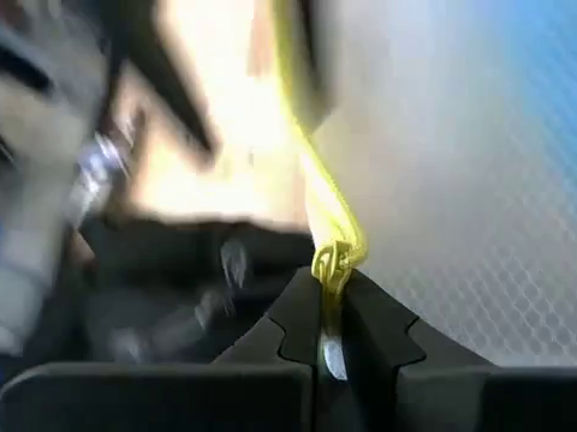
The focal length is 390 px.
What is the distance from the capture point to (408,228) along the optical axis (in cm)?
21.3

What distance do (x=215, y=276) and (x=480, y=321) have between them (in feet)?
0.48

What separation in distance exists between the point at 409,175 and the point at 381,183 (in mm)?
17

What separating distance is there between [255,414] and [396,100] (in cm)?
24.3

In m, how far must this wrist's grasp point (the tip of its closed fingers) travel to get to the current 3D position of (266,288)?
0.12

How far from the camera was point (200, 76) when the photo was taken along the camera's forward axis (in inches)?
16.31

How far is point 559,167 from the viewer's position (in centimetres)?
17.7

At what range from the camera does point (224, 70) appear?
390 mm

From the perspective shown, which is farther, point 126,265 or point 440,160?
point 126,265

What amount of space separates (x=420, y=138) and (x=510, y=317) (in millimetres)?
110

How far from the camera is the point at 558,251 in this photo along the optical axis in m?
0.17

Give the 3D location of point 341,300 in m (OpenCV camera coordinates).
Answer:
(0.012, 0.019, 0.089)

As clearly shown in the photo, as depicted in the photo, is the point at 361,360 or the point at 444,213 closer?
the point at 361,360

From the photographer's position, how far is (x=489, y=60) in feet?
0.72

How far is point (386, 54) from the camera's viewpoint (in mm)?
268

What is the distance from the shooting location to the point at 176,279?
0.25m

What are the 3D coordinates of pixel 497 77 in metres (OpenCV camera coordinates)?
(0.115, -0.077, 0.212)

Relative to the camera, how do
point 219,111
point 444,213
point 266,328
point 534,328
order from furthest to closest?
1. point 219,111
2. point 444,213
3. point 534,328
4. point 266,328

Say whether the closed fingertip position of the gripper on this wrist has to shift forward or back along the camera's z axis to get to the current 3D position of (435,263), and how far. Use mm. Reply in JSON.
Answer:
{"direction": "forward", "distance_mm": 88}

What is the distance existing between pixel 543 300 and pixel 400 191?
0.297 ft

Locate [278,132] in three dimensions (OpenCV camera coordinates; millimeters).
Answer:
(-8, -65, 306)

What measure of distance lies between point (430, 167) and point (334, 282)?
14.9cm

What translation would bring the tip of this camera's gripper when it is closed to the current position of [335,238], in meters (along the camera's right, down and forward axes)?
(0.001, -0.014, -0.003)

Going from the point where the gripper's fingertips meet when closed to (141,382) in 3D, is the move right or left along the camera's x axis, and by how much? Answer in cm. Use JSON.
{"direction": "left", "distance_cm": 2.5}

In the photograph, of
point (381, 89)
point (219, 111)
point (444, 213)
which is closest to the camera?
point (444, 213)

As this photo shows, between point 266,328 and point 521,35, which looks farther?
point 521,35

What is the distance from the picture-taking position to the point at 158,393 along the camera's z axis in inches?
1.36
